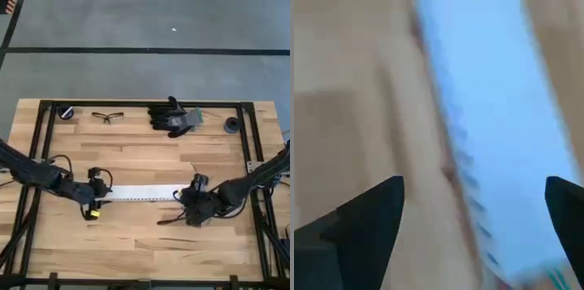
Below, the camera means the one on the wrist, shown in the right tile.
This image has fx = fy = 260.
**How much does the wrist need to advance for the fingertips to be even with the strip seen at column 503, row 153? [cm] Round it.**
6 cm

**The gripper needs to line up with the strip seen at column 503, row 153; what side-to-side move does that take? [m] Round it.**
right: 0.02 m

